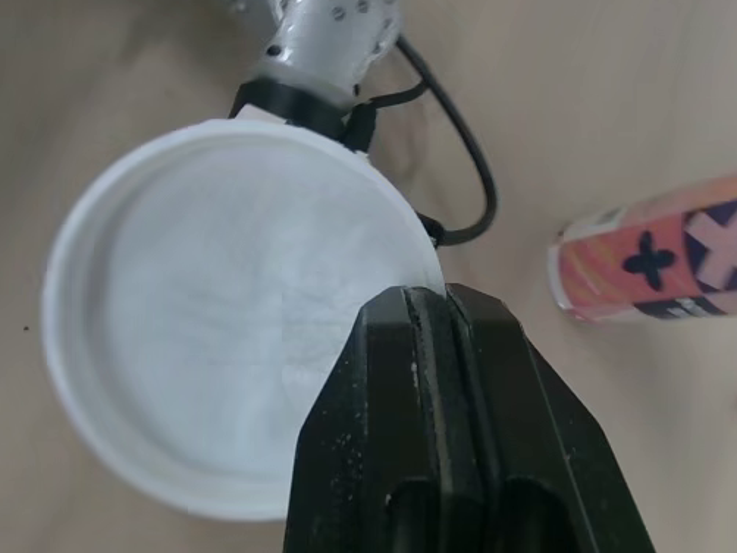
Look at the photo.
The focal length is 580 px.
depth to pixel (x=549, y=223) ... 343 mm
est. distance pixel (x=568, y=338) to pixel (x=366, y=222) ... 265 mm
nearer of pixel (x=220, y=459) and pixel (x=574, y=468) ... pixel (x=574, y=468)
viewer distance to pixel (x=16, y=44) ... 244 mm
